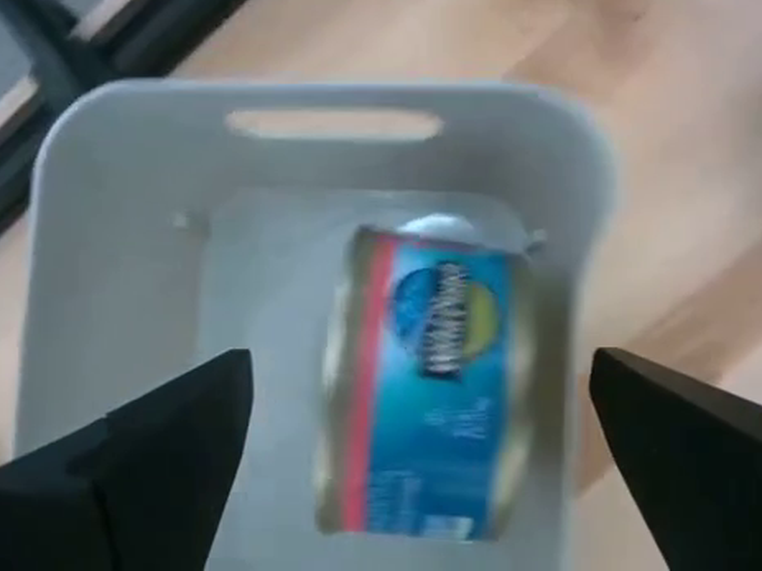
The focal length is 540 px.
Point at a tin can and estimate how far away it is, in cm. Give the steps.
Position in the image: (433, 343)
Edges: (419, 535), (438, 241)
Size in the image = sqrt((438 - 419)^2 + (535 - 241)^2) = 295 px
True size ≈ 6.7 cm
Depth = focal length * true size / size in the image = 540 * 6.7 / 295 = 12.3 cm
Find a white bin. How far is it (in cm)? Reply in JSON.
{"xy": [199, 216], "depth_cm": 20.1}
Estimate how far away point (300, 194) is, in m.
0.205
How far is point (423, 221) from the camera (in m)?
0.197
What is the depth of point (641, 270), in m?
0.188
